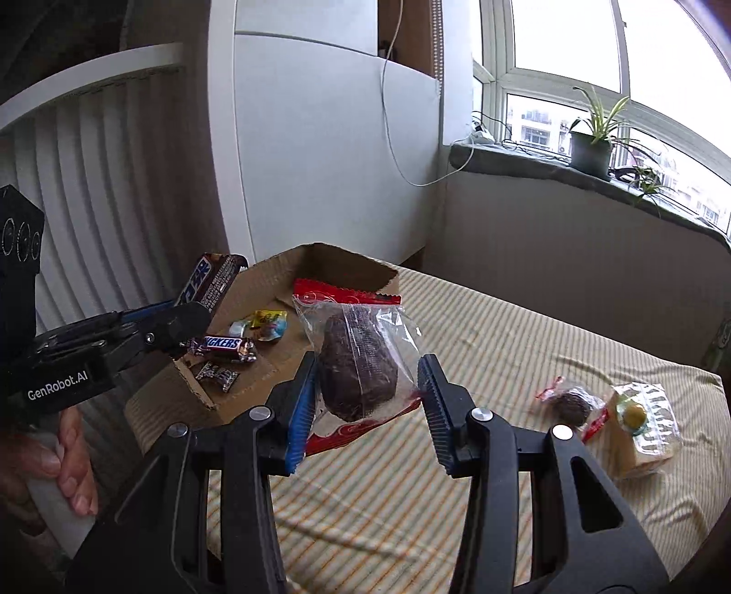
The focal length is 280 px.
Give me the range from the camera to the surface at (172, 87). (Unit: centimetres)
25.8
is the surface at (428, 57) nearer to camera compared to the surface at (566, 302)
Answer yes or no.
yes
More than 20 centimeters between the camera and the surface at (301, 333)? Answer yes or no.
yes
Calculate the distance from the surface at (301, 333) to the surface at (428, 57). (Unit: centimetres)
76.2
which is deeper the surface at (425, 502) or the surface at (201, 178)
surface at (201, 178)
